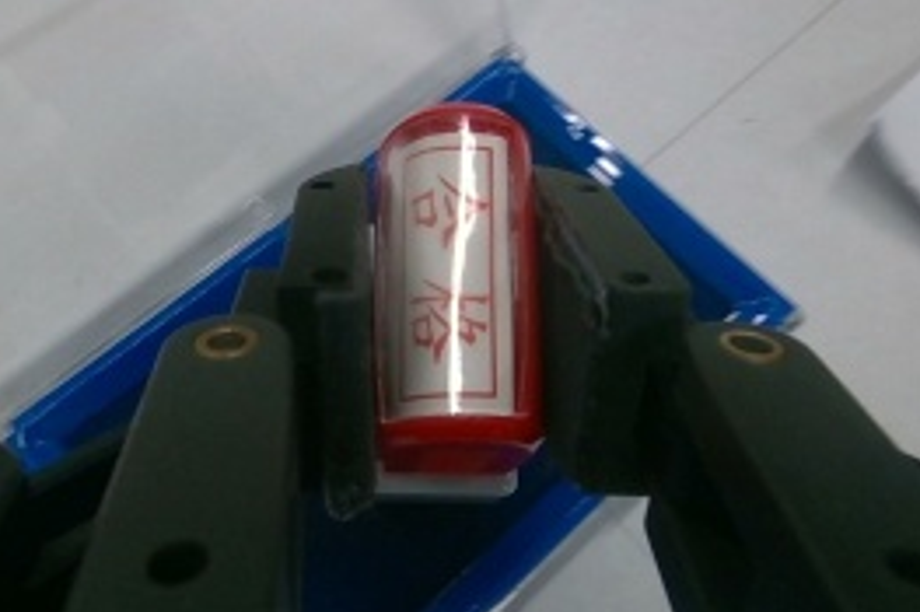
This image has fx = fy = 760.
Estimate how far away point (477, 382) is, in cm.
9.6
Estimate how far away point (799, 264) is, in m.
0.17
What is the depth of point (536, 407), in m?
0.10
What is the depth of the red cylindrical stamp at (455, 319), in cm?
10.6
